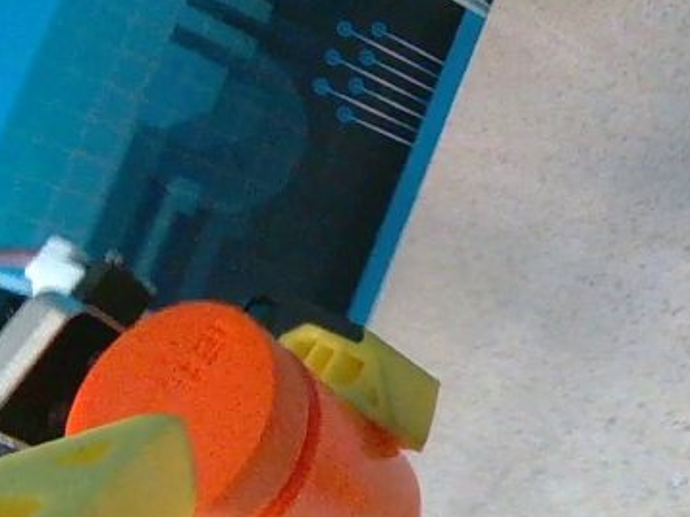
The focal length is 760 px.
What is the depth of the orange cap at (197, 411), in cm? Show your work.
Physical size ≈ 5.1 cm
Opposite edges: (121, 337), (281, 492)
Apparent size = √((281 − 121)² + (492 − 337)²) = 223 px
Distance from the camera = focal length × physical size ÷ apparent size = 760 × 5.1 ÷ 223 = 17.4 cm
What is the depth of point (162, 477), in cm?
8.5
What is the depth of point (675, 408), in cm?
46.3
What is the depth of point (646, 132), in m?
0.580
